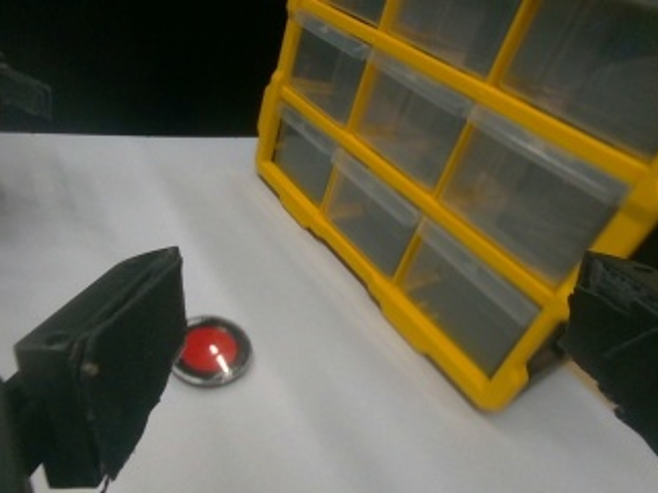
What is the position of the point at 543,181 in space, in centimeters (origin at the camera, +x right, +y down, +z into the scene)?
(14.0, -4.2, 29.0)

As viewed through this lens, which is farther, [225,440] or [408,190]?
[408,190]

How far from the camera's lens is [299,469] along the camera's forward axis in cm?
27.7

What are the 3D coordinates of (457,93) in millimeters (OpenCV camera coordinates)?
(95, -113, 328)

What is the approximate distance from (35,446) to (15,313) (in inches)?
12.10

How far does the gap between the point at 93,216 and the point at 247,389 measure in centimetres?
23.3

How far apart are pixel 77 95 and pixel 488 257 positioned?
52.3 cm

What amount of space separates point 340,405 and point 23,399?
283 mm

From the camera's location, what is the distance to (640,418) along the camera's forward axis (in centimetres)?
7.4

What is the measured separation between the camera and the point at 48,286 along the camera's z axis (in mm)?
337

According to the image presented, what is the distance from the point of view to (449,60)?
1.109 ft

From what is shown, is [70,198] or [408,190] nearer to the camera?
[408,190]

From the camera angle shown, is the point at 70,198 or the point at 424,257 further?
the point at 70,198

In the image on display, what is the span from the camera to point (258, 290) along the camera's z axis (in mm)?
399

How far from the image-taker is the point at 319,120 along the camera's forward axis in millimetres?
459

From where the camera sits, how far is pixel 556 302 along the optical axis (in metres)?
0.287

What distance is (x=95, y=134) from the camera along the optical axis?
1.896 feet
